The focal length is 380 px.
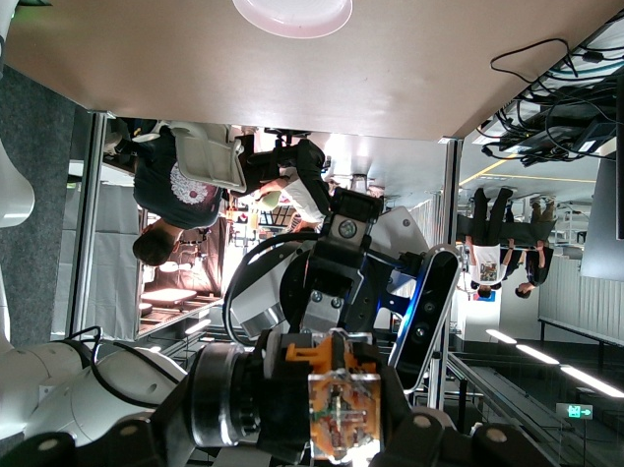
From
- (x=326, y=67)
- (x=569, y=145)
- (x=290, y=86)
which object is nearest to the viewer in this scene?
(x=326, y=67)

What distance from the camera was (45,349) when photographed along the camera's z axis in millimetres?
463

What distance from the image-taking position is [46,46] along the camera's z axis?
84.1cm

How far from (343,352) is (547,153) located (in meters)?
1.209

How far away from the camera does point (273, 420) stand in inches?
5.00

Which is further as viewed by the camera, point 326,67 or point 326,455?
point 326,67

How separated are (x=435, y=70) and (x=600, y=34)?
11.09 inches

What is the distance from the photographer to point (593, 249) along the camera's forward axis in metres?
0.994

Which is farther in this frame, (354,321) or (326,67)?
(326,67)

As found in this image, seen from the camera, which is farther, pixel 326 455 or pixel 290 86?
pixel 290 86

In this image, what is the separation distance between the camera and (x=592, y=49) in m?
0.695

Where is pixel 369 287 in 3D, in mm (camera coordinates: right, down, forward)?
(53, 50, 349)

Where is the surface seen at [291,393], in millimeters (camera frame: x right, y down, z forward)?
(-7, 53, 125)

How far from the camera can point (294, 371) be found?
128mm

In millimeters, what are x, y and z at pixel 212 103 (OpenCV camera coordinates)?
(-289, -377, 1111)

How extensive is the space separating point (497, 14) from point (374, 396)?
2.267 feet

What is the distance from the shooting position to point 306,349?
0.137m

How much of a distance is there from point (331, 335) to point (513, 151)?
1.246 metres

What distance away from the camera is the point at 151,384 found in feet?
1.450

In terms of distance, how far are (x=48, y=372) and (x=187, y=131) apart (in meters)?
1.453

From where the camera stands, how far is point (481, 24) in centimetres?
63.8

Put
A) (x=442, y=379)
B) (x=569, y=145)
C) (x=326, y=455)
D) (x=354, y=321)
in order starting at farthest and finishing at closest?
(x=442, y=379), (x=569, y=145), (x=354, y=321), (x=326, y=455)

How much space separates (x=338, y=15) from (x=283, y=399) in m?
0.658
